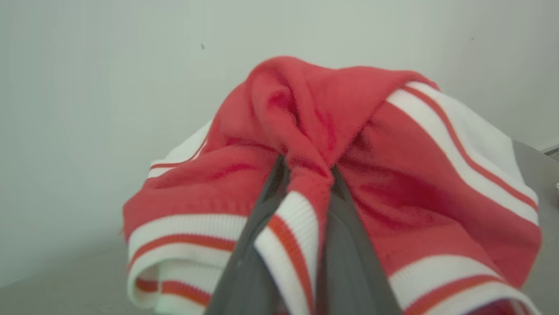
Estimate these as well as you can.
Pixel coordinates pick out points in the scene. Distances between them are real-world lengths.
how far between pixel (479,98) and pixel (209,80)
27.2 inches
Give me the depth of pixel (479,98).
27.6 inches
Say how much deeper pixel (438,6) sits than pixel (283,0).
3.3 inches
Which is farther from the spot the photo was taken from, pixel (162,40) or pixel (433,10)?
pixel (433,10)
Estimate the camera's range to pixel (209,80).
18.7 inches
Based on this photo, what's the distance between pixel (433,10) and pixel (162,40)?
19.9 inches
